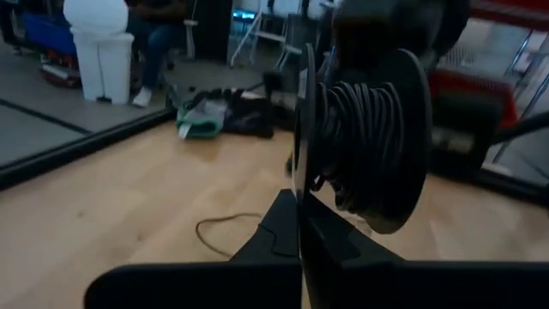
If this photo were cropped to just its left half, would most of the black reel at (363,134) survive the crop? no
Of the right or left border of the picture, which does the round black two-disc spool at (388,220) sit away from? left
